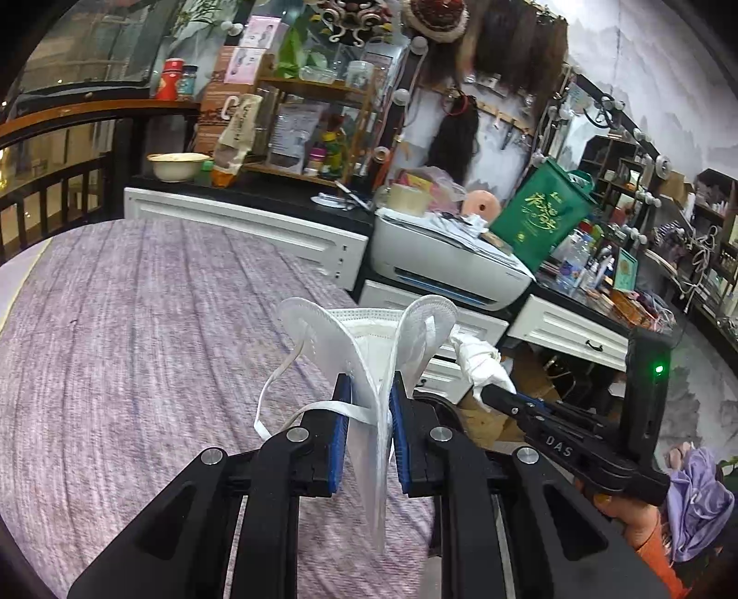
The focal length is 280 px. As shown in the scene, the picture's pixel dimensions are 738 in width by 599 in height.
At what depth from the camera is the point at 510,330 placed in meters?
0.771

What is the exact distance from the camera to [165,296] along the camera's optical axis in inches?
11.38

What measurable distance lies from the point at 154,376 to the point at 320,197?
62.2 centimetres

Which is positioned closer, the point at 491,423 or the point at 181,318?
the point at 181,318

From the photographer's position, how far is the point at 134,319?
24.1 cm

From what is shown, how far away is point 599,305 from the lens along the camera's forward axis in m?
0.803

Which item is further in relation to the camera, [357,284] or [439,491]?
[357,284]

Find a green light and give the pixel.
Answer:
[658, 368]

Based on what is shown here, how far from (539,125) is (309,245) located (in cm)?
92.6

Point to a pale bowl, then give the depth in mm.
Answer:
(177, 166), 553 mm

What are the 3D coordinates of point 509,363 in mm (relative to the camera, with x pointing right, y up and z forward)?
(573, -222, 1054)

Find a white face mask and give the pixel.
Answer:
[369, 349]

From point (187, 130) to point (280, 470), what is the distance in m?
1.229

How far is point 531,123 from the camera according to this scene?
29.98 inches

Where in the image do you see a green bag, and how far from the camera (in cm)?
[539,216], 67.8 cm

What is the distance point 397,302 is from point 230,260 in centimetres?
44.2

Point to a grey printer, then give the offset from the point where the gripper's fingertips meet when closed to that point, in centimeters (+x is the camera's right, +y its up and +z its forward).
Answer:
(442, 257), offset (16.4, 15.2, 49.0)

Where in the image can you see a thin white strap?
(333,406)

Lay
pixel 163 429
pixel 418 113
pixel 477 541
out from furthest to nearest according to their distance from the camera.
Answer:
1. pixel 418 113
2. pixel 163 429
3. pixel 477 541

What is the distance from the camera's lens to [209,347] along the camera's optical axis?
0.253 m

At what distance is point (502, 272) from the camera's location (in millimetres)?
623

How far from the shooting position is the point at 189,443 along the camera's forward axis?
0.167 meters

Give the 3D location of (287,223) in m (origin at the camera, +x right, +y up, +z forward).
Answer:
(-0.192, 0.201, 0.620)
